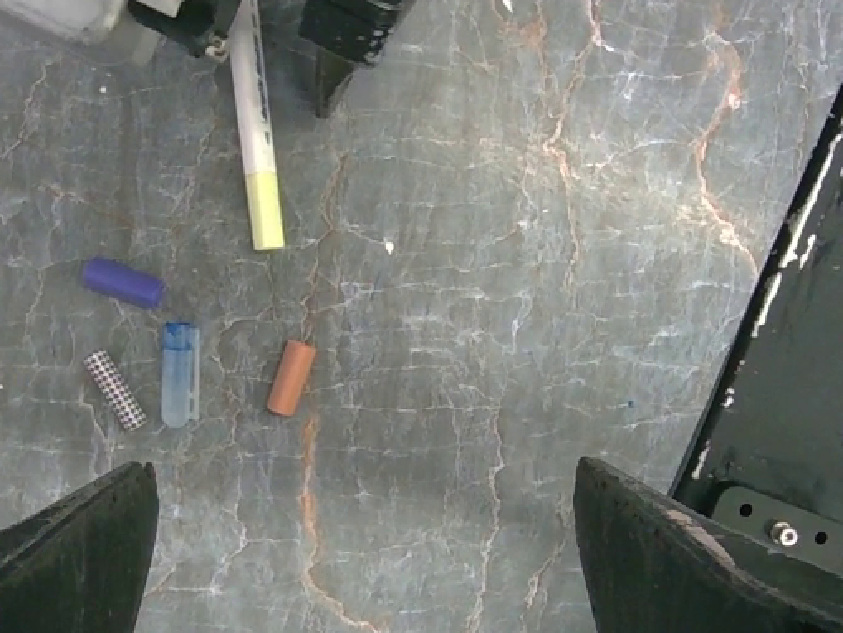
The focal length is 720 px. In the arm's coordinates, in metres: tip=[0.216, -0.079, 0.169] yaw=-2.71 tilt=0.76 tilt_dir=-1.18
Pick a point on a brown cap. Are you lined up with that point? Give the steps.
Brown cap: at (290, 381)
Spot straight below the gripper: (352, 386)
Gap right in the image ≈ -0.027 m
Gap up in the image ≈ 0.004 m
Image right, in the arm's axes = (cos(yaw), sin(yaw)) = (cos(-2.71), sin(-2.71)) = (-0.908, -0.418)
Image up, in the arm's axes = (-sin(yaw), cos(yaw)) = (0.418, -0.908)
Move = gap right * image right + gap up * image up = -0.027 * (-0.908, -0.418) + 0.004 * (0.418, -0.908) = (0.026, 0.008) m
Goal = tip + move = (0.216, -0.079) + (0.026, 0.008) = (0.242, -0.071) m
Length of the move = sqrt(0.026^2 + 0.008^2) = 0.027 m
Lined up (within 0.02 m)? 0.027 >= 0.02, so no
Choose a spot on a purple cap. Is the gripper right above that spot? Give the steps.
Purple cap: at (110, 277)
Spot straight below the gripper: (352, 386)
Gap right in the image ≈ -0.098 m
Gap up in the image ≈ 0.046 m
Image right, in the arm's axes = (cos(yaw), sin(yaw)) = (cos(-2.71), sin(-2.71)) = (-0.908, -0.418)
Image up, in the arm's axes = (-sin(yaw), cos(yaw)) = (0.418, -0.908)
Move = gap right * image right + gap up * image up = -0.098 * (-0.908, -0.418) + 0.046 * (0.418, -0.908) = (0.108, -0.001) m
Goal = tip + move = (0.216, -0.079) + (0.108, -0.001) = (0.324, -0.080) m
Length of the move = sqrt(0.108^2 + (-0.001)^2) = 0.108 m
Lined up (within 0.02 m)? 0.108 >= 0.02, so no
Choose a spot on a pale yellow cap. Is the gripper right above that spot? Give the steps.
Pale yellow cap: at (260, 183)
Spot straight below the gripper: (352, 386)
Gap right in the image ≈ -0.037 m
Gap up in the image ≈ 0.084 m
Image right, in the arm's axes = (cos(yaw), sin(yaw)) = (cos(-2.71), sin(-2.71)) = (-0.908, -0.418)
Image up, in the arm's axes = (-sin(yaw), cos(yaw)) = (0.418, -0.908)
Move = gap right * image right + gap up * image up = -0.037 * (-0.908, -0.418) + 0.084 * (0.418, -0.908) = (0.069, -0.061) m
Goal = tip + move = (0.216, -0.079) + (0.069, -0.061) = (0.285, -0.140) m
Length of the move = sqrt(0.069^2 + (-0.061)^2) = 0.092 m
Lined up (within 0.02 m)? 0.092 >= 0.02, so no
